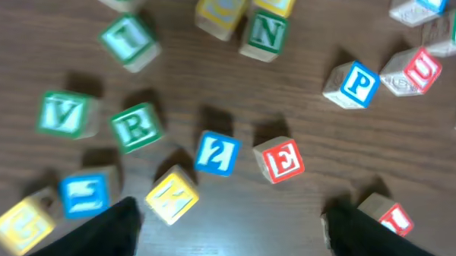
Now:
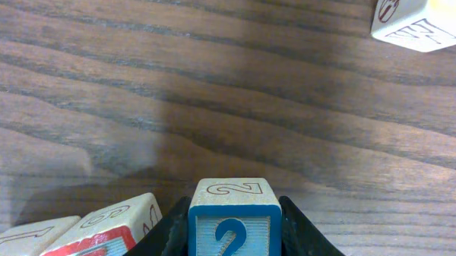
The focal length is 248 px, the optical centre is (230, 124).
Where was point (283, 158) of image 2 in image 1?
[421, 179]
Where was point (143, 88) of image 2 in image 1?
[371, 154]
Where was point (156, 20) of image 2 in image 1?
[376, 125]
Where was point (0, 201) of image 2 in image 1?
[316, 204]
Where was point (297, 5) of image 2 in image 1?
[426, 116]
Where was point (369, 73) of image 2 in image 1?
[453, 142]
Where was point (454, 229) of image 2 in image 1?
out of view
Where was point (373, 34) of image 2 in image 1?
[455, 126]
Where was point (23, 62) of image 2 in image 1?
[327, 146]
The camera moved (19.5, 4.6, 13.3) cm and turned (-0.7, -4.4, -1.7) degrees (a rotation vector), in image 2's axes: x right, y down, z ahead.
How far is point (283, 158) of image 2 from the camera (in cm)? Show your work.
Same point in image 1: (421, 179)
Lens distortion: small
Corrected for the turn = (421, 179) rotated by (0.7, 4.4, 1.7) degrees = (451, 186)
Parallax in x = 451 − 283 = 168 px
Pixels from centre = 451 − 230 = 221 px
Depth = (focal length × move right − pixels from centre × move ahead) / parallax = (248 × 19.5 − 221 × 13.3) / 168 = (4836 − 2939.3) / 168 = 1896.7 / 168 = 11.3 cm
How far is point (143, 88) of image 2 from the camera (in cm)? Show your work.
Same point in image 1: (371, 154)
Lens distortion: small
Corrected for the turn = (371, 154) rotated by (0.7, 4.4, 1.7) degrees = (396, 157)
Parallax in x = 396 − 143 = 253 px
Pixels from centre = 396 − 230 = 166 px
Depth = (focal length × move right − pixels from centre × move ahead) / parallax = (248 × 19.5 − 166 × 13.3) / 253 = (4836 − 2207.8) / 253 = 2628.2 / 253 = 10.4 cm
